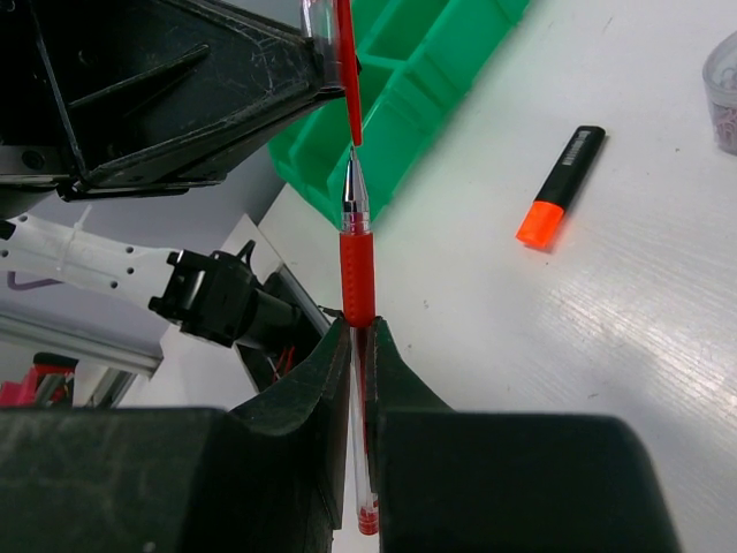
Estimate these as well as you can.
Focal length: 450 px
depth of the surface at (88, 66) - 13.8 cm
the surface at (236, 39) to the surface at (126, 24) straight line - 4.2 cm
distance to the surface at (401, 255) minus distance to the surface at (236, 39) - 34.0 cm
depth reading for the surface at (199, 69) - 12.6 cm
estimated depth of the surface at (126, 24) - 13.3 cm
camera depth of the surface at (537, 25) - 45.8 cm
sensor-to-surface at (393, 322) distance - 42.8 cm
